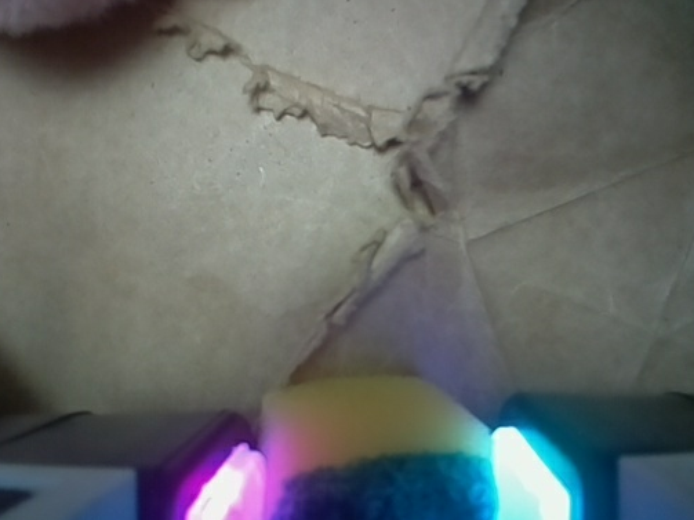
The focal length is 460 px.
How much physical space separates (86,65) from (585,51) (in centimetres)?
7.9

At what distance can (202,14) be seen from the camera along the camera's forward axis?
7.1 centimetres

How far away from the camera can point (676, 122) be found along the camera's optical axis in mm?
70

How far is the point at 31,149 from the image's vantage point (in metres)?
0.072

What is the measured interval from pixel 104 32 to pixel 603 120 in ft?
0.264

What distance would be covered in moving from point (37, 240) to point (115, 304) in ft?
0.054

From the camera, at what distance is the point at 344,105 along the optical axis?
0.232 feet

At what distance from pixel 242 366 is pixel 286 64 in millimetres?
48

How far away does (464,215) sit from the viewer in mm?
71

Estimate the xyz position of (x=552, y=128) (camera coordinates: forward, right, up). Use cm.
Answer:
(7.0, 3.2, 2.1)

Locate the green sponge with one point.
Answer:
(375, 493)

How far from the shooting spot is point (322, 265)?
0.072 meters

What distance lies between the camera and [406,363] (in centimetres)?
7.3

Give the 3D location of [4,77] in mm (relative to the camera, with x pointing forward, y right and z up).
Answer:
(71, -56, 30)

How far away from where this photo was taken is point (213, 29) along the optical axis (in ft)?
0.233
